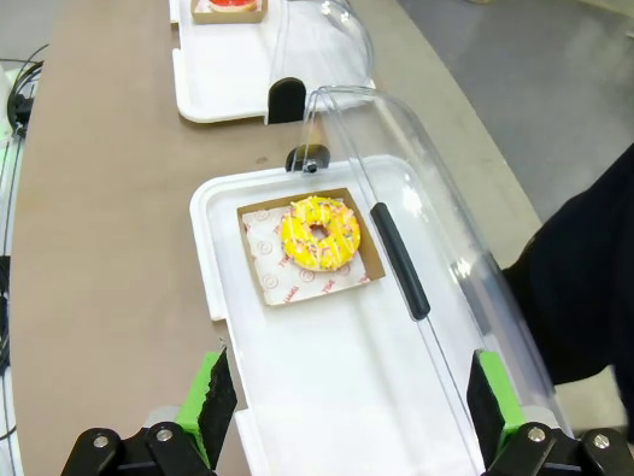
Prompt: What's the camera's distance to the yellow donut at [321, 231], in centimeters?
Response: 50.8 centimeters

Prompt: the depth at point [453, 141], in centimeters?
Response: 196.3 centimeters

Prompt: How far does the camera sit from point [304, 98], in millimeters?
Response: 605 millimeters

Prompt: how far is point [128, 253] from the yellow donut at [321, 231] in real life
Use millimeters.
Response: 234 millimeters

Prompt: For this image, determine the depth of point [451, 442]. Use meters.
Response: 0.425 meters

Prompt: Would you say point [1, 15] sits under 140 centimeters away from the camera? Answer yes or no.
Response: no

